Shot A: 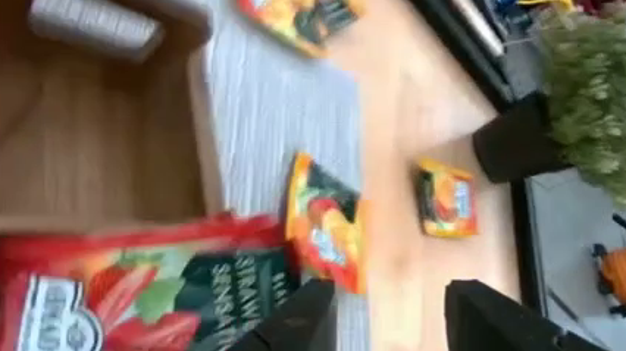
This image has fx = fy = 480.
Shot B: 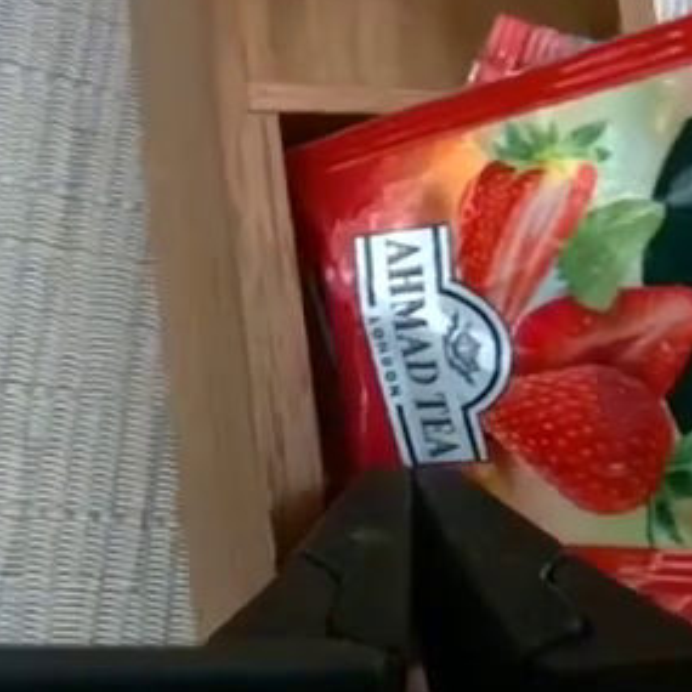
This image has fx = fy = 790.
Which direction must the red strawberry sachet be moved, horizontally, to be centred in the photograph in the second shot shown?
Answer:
left
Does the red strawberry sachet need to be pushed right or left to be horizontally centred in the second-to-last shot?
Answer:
right
